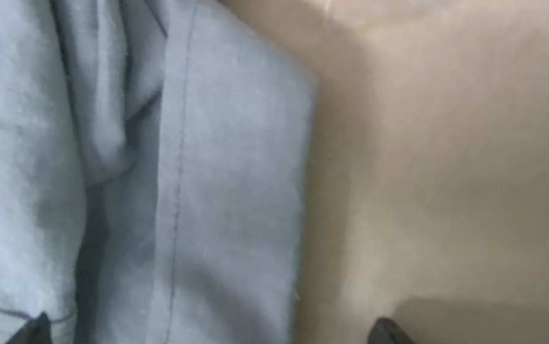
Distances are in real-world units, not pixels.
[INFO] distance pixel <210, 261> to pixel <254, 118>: 3.5 cm
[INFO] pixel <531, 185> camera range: 9.4 cm
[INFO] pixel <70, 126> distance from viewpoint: 10.4 cm
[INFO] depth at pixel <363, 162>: 10.8 cm
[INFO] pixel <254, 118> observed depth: 9.8 cm
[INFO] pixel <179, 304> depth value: 10.4 cm
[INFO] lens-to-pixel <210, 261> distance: 10.4 cm
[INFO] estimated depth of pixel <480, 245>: 9.9 cm
